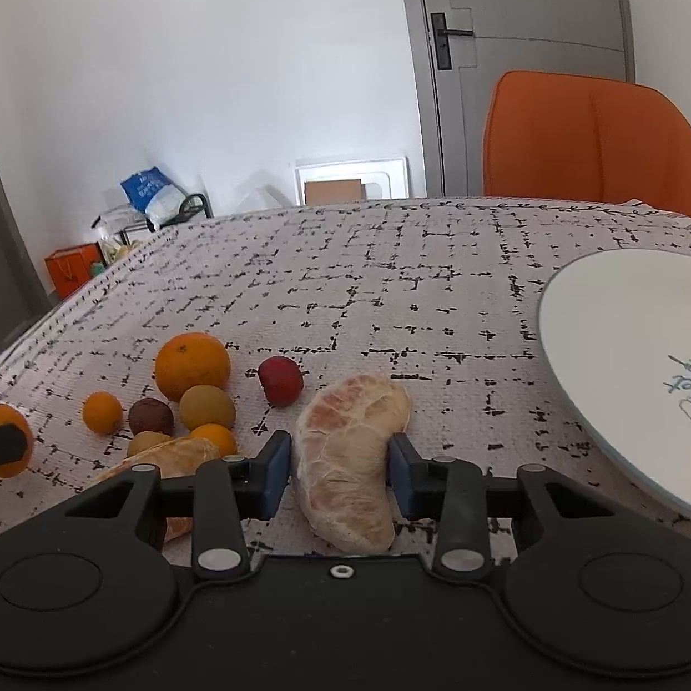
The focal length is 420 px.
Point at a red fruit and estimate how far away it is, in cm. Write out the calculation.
Pixel: (281, 382)
Opposite edges: (273, 356), (291, 404)
Apparent size = √((291 - 273)² + (404 - 356)²) = 51 px
Real size ≈ 2.6 cm
Depth = focal length × real size / apparent size = 420 × 2.6 / 51 = 21.4 cm
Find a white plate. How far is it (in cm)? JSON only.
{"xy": [664, 386], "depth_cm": 16.7}
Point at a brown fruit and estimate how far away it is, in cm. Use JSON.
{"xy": [151, 417], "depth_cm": 19.2}
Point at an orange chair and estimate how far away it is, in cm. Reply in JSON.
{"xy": [600, 142], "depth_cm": 56.5}
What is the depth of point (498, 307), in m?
0.249
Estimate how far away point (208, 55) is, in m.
1.394
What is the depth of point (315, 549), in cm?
14.3
